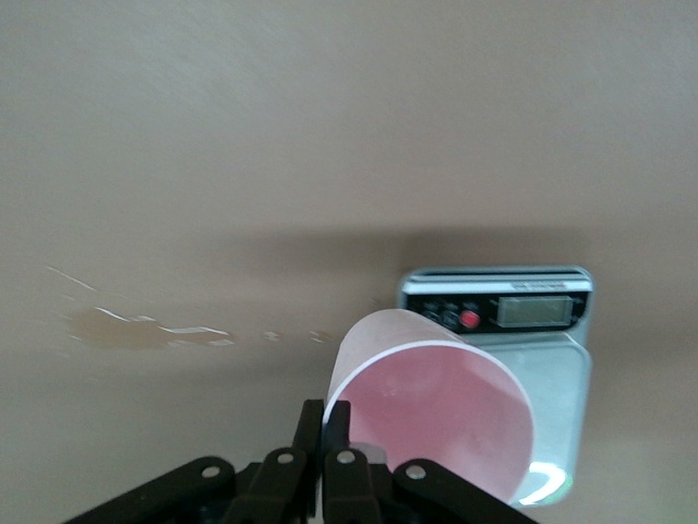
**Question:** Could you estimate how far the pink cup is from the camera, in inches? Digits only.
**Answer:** 8.9

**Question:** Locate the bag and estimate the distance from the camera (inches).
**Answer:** not in this picture

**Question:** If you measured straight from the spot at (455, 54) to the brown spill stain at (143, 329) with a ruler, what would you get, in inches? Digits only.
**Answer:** 11.0

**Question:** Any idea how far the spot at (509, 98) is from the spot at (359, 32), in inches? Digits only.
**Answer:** 4.2

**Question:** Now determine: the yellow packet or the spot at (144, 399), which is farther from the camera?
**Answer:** not in the image

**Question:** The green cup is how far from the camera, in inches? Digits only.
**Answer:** green cup not visible

